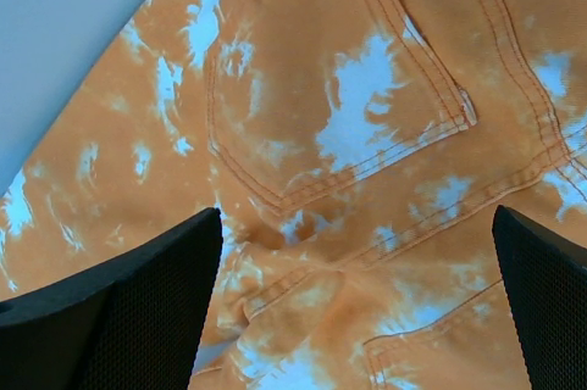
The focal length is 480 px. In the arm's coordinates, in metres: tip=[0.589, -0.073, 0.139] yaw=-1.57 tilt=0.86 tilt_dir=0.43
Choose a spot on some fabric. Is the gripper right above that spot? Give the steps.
Fabric: at (381, 59)
Where the gripper would land: (444, 175)
Gap right in the picture ≈ -0.036 m
Gap up in the picture ≈ 0.059 m
Picture right, in the arm's axes = (cos(yaw), sin(yaw)) = (cos(-1.57), sin(-1.57)) = (0.001, -1.000)
Picture up, in the arm's axes = (-sin(yaw), cos(yaw)) = (1.000, 0.001)
Move = gap right · picture right + gap up · picture up = -0.036 · (0.001, -1.000) + 0.059 · (1.000, 0.001) = (0.059, 0.036) m
New position = tip + move = (0.589, -0.073) + (0.059, 0.036) = (0.648, -0.037) m
Length of the move = √(0.059² + 0.036²) = 0.069 m
Lined up (within 0.02 m)? 0.069 ≥ 0.02, so no
